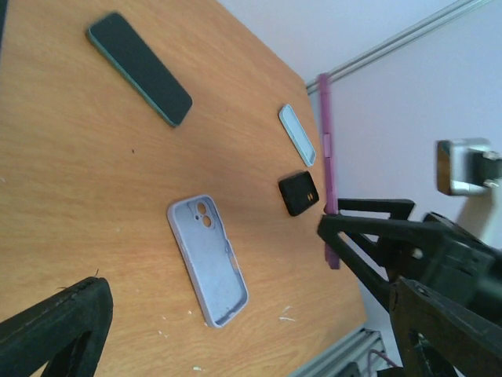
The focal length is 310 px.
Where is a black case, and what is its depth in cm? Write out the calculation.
Pixel: (299, 192)
Edge pixels: (292, 176), (305, 209)
Size in pixels = √((305 - 292)² + (209 - 176)²) = 35 px
Physical size ≈ 7.5 cm
Depth = focal length · physical size / size in pixels = 310 · 7.5 / 35 = 66.4 cm
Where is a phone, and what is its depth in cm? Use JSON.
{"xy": [112, 35], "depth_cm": 35.7}
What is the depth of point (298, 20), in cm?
72.8
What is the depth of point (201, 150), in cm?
43.7
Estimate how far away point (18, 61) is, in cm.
27.0
